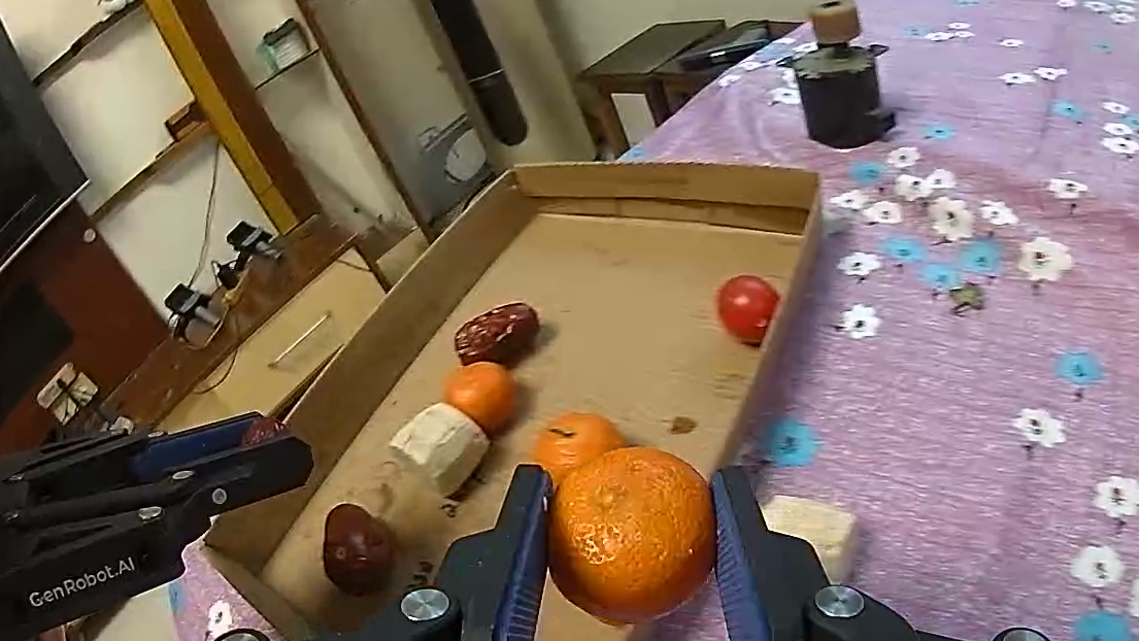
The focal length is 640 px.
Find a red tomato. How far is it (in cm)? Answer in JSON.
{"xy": [749, 301], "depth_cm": 27.4}
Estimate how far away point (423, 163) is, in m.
2.106
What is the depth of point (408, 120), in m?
2.012
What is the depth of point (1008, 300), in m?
0.255
